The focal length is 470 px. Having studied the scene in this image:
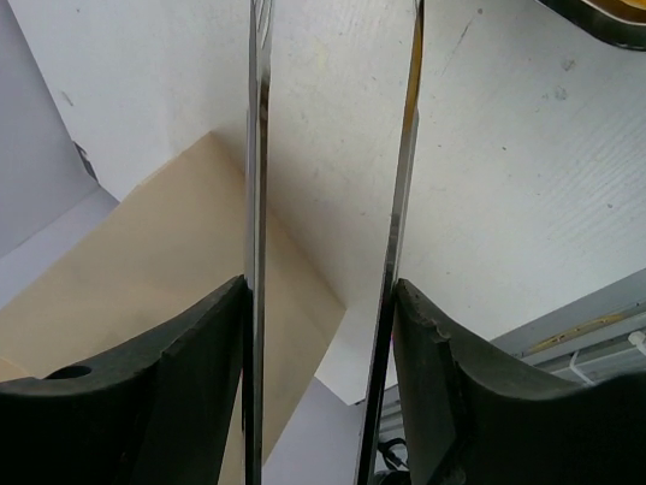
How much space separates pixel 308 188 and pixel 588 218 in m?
0.245

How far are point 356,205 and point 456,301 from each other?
119mm

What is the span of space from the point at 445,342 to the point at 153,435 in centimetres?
5.6

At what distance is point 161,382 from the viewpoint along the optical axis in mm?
78

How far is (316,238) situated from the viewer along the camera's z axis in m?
0.493

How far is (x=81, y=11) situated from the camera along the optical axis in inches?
19.38

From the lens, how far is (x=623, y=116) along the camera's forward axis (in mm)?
208

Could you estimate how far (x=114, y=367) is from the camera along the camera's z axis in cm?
8.1

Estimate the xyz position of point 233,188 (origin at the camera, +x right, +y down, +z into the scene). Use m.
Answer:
(-0.083, -0.051, 0.442)

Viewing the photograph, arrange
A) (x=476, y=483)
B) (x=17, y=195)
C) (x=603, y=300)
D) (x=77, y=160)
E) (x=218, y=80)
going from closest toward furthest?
(x=476, y=483) → (x=603, y=300) → (x=218, y=80) → (x=17, y=195) → (x=77, y=160)

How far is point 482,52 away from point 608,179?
0.299ft

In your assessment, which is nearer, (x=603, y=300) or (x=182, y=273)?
(x=603, y=300)

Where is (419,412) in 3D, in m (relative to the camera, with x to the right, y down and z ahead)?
(0.021, 0.037, 0.103)

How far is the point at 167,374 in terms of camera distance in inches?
3.22

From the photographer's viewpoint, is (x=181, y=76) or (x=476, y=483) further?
(x=181, y=76)

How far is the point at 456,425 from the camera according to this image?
2.77 inches

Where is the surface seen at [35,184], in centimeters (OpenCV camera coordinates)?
(-53.0, -10.7, 88.1)

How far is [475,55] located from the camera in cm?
23.7

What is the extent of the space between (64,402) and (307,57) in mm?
305

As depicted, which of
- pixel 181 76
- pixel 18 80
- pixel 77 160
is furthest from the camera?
pixel 77 160

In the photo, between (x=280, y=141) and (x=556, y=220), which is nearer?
(x=556, y=220)

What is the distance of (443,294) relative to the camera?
1.336 ft

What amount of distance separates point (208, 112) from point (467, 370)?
43.3cm
